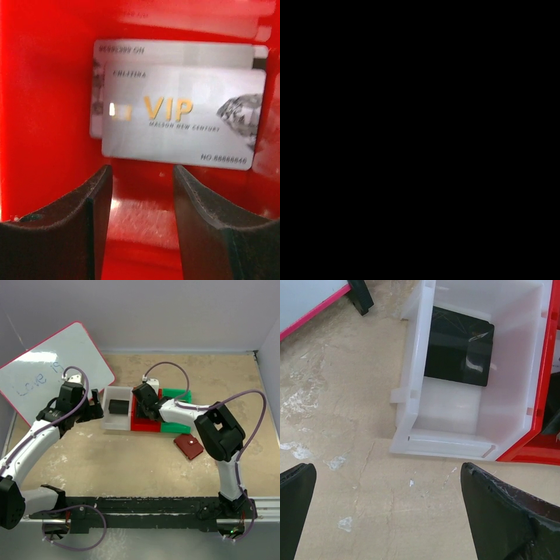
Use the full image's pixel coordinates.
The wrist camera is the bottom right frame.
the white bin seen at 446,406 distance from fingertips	166 mm
